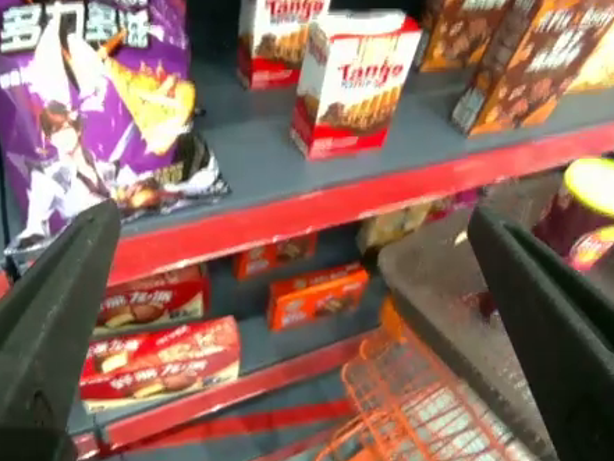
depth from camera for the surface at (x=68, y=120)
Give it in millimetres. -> 333mm
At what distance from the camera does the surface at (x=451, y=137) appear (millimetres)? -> 582mm
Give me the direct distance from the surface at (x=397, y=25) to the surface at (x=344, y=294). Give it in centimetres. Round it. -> 50cm
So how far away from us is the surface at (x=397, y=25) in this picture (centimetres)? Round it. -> 44cm
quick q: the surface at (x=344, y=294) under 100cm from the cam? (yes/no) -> yes
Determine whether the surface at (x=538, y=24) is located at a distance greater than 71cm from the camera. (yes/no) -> no
